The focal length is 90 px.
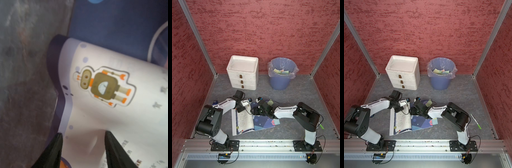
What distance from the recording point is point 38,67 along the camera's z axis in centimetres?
9.6

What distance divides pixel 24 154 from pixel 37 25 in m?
0.148

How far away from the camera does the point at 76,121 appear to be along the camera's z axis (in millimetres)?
100

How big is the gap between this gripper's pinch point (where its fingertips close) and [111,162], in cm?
3.0

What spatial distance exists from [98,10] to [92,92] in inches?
2.46

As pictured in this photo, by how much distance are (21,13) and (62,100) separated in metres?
0.088

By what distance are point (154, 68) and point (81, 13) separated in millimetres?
71

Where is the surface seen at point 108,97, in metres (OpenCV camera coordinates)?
(0.019, 0.010, 0.073)

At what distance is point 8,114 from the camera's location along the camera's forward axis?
0.116m

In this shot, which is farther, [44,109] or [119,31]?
[44,109]

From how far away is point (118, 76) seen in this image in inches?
2.67

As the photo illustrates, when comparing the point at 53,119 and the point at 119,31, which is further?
the point at 53,119

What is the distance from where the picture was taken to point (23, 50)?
9.6 cm

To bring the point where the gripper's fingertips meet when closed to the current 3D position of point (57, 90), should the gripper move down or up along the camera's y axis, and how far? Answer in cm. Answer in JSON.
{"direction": "up", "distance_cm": 4.4}

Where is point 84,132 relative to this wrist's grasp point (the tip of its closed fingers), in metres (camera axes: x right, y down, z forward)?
(0.000, -0.002, 0.006)

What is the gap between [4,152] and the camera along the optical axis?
131 mm

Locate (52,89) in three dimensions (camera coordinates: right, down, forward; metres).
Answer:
(-0.032, 0.005, 0.098)

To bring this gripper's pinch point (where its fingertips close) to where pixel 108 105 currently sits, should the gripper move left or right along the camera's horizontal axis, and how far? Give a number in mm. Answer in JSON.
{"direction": "right", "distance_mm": 20}

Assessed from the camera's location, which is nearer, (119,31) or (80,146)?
(119,31)

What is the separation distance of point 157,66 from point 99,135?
8.0cm

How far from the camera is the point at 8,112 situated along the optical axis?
11.6cm

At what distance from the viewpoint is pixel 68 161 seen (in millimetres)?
109

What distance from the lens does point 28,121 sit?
11.2cm

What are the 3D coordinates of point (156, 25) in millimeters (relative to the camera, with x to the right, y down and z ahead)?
(54, -41, 70)

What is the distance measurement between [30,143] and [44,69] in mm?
91
